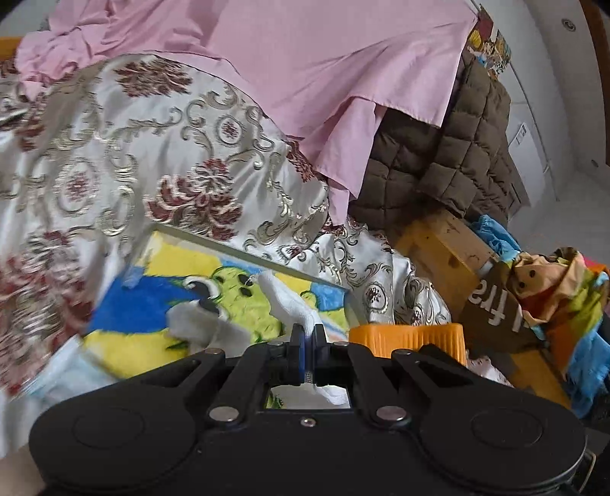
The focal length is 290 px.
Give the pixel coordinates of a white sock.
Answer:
(296, 305)

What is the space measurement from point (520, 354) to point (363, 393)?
56.5 centimetres

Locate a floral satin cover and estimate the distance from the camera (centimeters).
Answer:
(134,160), 34.7 centimeters

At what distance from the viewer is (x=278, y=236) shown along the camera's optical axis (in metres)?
0.539

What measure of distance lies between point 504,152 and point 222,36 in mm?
980

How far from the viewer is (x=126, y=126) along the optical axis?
0.338 m

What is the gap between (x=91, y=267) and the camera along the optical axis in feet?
0.850

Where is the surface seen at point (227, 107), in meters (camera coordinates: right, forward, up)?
(-0.163, 0.496, 0.313)

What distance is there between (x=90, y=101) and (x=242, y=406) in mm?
504

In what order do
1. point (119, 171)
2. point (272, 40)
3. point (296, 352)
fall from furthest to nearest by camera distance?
point (272, 40) > point (119, 171) > point (296, 352)

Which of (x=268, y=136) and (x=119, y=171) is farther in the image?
(x=268, y=136)

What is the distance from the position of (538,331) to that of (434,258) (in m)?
0.321

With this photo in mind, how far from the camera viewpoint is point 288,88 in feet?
2.581

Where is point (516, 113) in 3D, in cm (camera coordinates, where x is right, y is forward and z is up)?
(130.1, 124.3, 93.6)

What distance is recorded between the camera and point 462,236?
0.640 metres

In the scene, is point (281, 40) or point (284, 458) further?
point (281, 40)

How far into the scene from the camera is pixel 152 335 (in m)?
0.266

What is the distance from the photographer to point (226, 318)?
13.91 inches

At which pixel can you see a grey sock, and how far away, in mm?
(206,324), 276 mm

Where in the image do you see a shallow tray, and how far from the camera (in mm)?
(242, 256), 438 mm

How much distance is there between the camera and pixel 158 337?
26.9cm

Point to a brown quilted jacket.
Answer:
(450, 160)
